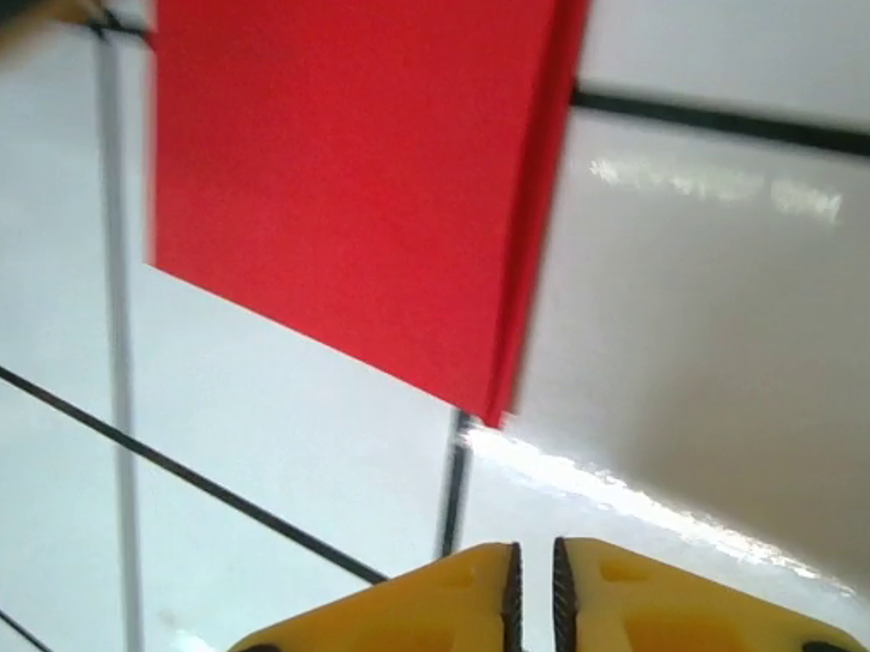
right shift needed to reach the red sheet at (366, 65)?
no
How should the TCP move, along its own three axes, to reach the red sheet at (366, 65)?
left 2.9 centimetres; up 6.1 centimetres; forward 5.3 centimetres
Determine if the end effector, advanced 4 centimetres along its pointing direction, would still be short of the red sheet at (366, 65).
yes
